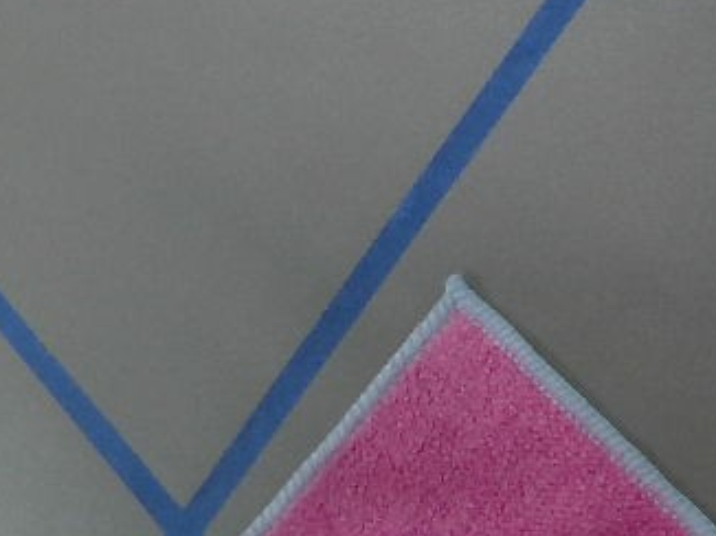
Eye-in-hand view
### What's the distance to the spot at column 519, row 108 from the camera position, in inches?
11.1

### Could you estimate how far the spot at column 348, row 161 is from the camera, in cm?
31.1

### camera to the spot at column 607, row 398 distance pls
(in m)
0.266

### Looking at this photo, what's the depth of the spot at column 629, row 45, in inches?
10.5

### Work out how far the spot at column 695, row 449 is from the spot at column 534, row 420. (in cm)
4.3

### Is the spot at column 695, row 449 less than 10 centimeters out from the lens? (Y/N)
N

